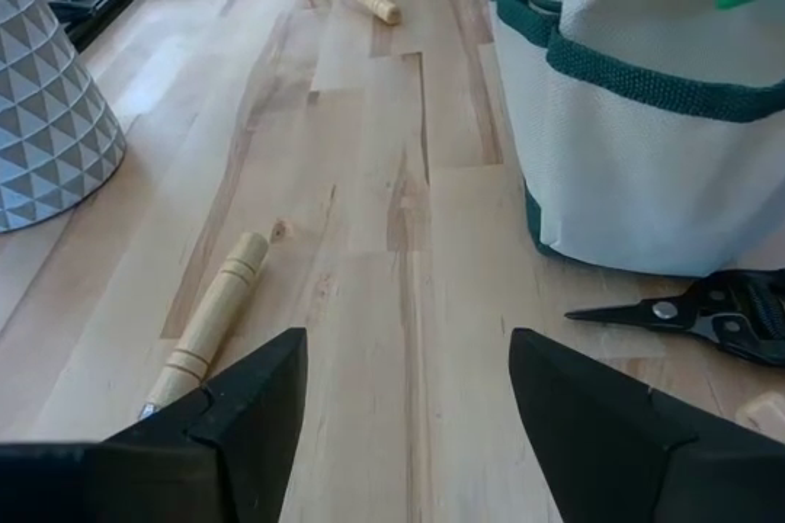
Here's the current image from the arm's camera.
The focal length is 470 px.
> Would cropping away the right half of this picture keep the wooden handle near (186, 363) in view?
yes
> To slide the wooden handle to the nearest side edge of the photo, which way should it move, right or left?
left
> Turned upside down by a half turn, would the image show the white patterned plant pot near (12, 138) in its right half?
yes
